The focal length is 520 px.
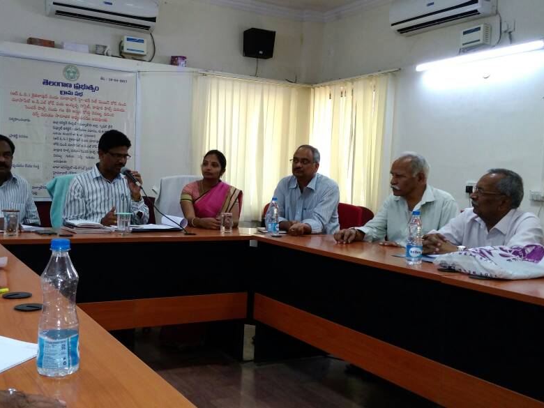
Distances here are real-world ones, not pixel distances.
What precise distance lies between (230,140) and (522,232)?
359 centimetres

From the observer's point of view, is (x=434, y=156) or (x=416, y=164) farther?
(x=434, y=156)

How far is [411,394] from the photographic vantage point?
279 centimetres

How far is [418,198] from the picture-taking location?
3.15m

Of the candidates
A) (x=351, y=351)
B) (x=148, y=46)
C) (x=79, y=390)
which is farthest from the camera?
(x=148, y=46)

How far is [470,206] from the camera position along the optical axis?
4324mm

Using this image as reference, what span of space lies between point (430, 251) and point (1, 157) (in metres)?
2.50

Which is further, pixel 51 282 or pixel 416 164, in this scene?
pixel 416 164

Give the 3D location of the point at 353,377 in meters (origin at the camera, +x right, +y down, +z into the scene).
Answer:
(0.46, 0.98, 2.97)

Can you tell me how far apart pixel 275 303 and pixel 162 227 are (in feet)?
2.65

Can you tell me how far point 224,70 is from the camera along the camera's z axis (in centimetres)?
545

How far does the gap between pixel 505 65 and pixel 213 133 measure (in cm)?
271

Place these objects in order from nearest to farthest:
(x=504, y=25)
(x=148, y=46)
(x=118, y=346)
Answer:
1. (x=118, y=346)
2. (x=504, y=25)
3. (x=148, y=46)

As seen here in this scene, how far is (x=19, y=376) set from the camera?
0.86 metres

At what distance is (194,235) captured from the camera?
9.85 ft

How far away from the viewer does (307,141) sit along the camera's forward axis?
6.02 m

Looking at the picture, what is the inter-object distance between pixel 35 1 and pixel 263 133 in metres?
2.54

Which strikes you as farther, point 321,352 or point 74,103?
point 74,103

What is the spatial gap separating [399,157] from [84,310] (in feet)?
6.42

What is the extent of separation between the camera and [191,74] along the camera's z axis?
5.16 m

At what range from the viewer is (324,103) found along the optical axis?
19.0 feet

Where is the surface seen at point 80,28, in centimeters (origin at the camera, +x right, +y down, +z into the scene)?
(-175, -160, 465)

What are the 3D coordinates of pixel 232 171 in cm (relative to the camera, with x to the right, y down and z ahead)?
(-42, -34, 548)
